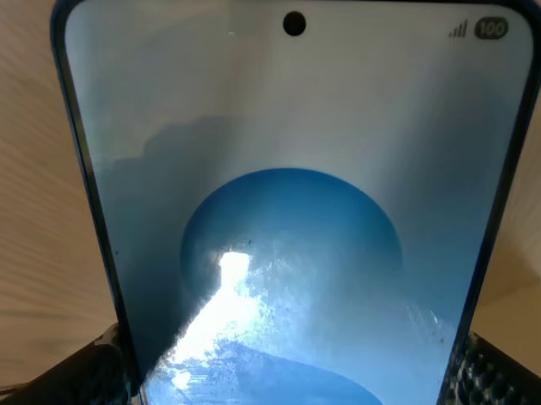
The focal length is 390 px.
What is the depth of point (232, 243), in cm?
7.7
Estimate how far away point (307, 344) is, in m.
0.088
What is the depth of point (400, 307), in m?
0.082
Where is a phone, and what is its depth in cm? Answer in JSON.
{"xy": [298, 129], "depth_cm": 6.7}
